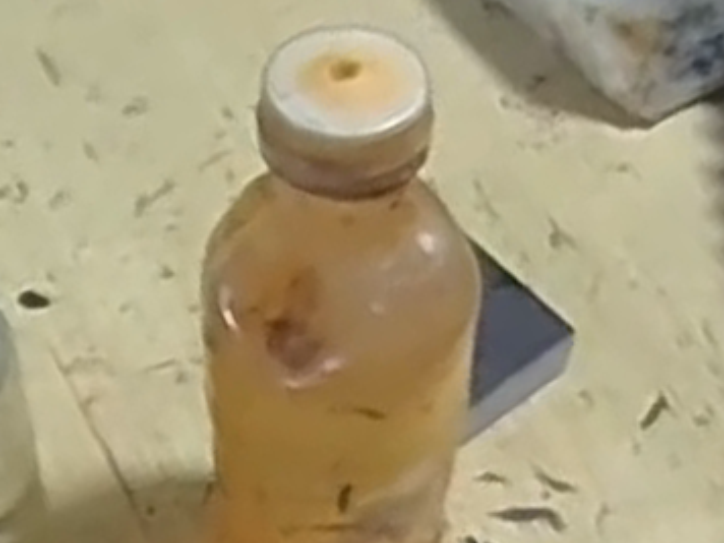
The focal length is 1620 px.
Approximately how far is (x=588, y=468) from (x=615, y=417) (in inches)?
0.97

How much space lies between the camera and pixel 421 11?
69.5 centimetres

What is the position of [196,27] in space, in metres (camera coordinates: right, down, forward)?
(-0.069, -0.102, 0.673)

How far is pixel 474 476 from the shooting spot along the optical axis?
55.6cm

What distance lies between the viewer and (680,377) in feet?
1.922

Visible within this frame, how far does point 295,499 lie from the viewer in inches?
17.65

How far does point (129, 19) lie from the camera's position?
26.69 inches

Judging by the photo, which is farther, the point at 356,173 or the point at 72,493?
the point at 72,493

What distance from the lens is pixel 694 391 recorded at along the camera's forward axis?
583mm

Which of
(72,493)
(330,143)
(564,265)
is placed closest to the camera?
(330,143)

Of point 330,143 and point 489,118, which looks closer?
point 330,143

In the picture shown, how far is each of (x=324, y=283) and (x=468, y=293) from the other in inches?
1.81

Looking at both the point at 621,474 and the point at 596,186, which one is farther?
the point at 596,186

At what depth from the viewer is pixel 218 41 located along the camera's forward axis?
26.19 inches

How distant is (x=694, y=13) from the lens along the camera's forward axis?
2.034 feet

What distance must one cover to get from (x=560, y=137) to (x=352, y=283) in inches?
10.99

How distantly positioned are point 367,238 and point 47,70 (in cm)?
30.5

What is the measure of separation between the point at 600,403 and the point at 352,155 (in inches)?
9.42

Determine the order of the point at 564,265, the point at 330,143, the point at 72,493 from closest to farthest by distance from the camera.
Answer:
1. the point at 330,143
2. the point at 72,493
3. the point at 564,265

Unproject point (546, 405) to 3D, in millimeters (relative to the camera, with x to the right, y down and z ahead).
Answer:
(64, 47, 573)

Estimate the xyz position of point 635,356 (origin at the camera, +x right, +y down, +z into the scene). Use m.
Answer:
(0.097, 0.030, 0.591)

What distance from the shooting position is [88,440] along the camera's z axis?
0.547 m

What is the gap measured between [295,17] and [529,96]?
0.103 m
